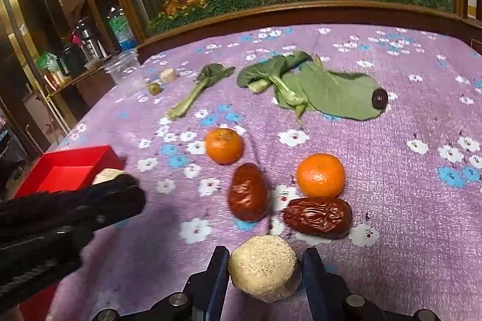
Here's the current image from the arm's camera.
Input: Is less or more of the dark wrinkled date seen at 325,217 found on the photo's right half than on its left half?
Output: more
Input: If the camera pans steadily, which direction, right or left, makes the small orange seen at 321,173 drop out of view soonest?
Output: left
